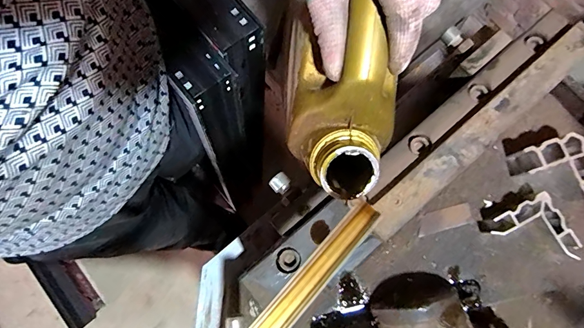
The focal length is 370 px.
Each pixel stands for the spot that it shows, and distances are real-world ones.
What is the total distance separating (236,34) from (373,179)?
0.292 meters

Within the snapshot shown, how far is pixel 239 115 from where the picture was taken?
59.5 centimetres

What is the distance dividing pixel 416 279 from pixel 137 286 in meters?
1.102

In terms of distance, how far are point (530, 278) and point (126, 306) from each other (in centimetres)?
119.6

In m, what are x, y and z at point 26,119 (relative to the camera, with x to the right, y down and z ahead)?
(-0.164, -0.028, 0.234)

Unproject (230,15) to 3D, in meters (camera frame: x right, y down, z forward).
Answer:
(-0.078, -0.190, 0.474)

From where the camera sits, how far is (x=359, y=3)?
241 mm

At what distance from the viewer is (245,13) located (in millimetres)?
474

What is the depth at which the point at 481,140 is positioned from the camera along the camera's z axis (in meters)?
0.319

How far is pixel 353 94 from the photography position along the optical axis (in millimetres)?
259

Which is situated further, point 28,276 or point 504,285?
point 28,276

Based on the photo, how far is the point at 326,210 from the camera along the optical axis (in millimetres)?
320

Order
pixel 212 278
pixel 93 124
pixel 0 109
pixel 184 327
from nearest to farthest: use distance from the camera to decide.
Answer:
pixel 0 109, pixel 93 124, pixel 212 278, pixel 184 327

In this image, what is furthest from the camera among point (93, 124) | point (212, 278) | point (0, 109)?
point (212, 278)

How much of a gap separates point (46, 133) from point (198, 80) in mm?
223

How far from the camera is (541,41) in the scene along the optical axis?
13.64 inches

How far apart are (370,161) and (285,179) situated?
97 mm

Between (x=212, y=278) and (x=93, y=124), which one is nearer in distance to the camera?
(x=93, y=124)

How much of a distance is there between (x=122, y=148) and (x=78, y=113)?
91mm

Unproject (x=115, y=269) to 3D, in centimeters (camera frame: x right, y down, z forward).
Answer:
(-56.4, 33.8, 120.6)

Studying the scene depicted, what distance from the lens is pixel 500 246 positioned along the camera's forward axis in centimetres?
31.0

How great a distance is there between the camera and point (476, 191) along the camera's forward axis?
319 millimetres
